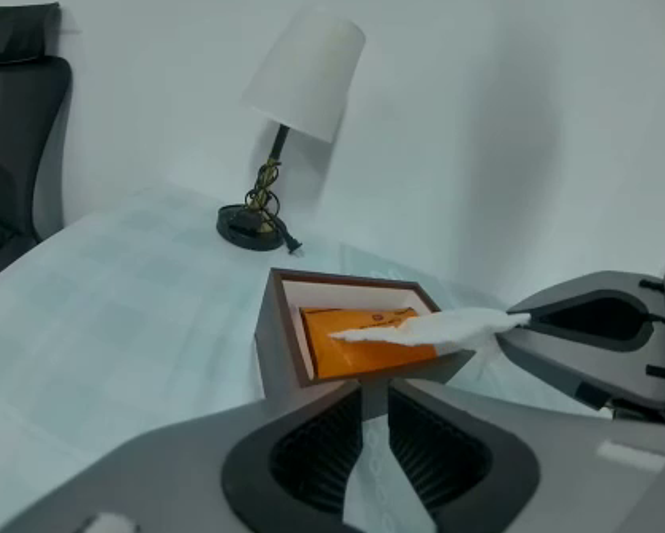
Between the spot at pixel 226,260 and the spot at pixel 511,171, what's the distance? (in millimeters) 640
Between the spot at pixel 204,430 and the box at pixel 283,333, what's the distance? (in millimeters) 104
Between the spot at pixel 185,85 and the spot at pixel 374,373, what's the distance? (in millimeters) 611
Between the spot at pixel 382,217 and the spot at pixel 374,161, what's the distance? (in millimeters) 127
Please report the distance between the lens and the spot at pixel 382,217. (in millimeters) 537
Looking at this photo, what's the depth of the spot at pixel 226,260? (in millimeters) 362
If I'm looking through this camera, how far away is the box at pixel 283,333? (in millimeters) 170
